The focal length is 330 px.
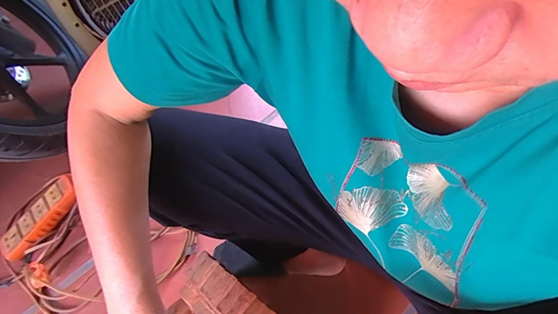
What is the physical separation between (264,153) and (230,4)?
224mm

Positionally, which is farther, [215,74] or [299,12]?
[215,74]

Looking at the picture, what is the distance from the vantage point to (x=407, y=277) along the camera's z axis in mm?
306

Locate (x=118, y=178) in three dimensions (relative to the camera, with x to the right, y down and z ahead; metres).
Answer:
(-0.146, 0.019, 0.305)

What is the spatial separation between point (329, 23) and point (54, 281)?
0.73 m

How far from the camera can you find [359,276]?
2.110 feet

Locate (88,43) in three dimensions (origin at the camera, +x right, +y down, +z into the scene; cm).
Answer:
(-58.4, -35.0, 103.2)

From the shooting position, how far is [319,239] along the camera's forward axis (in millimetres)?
439

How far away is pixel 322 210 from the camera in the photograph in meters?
0.43

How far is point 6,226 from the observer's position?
721mm

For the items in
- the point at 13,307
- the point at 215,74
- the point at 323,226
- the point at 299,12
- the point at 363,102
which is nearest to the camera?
the point at 299,12

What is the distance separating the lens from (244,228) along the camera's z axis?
16.69 inches

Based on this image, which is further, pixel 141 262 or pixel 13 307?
pixel 13 307

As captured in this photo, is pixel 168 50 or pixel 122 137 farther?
pixel 122 137

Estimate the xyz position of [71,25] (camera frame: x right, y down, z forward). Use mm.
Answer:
(-563, -358, 912)

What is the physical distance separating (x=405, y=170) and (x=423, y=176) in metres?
0.01

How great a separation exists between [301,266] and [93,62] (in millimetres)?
443

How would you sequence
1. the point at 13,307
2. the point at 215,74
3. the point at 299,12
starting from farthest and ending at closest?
the point at 13,307 → the point at 215,74 → the point at 299,12

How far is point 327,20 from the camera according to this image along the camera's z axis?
21.1 cm

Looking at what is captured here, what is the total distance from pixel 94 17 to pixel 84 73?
0.71m

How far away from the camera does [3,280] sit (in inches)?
25.65

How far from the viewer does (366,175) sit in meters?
0.27

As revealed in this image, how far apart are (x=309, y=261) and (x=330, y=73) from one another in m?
0.42
